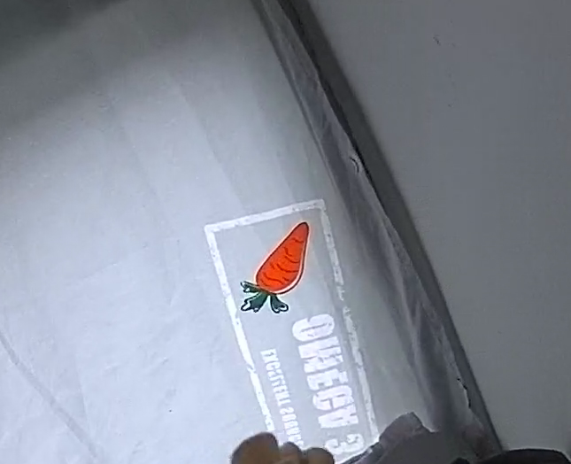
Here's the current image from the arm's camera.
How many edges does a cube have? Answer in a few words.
Twelve edges

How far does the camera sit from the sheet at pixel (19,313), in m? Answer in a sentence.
The distance between the lens and the sheet at pixel (19,313) is 0.415 meters.

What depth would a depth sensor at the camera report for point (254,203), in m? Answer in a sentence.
The estimated depth of point (254,203) from the camera is 0.453 meters.

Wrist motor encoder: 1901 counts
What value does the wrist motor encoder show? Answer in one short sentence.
The wrist motor encoder shows 1901 counts.

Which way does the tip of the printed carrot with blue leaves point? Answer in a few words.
Its leaves are green; it points up and right.

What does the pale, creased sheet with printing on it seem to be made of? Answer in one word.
Plastic

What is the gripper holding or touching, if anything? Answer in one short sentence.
No gripper can be clearly made out, so it isn't plain whether it is holding or touching anything.

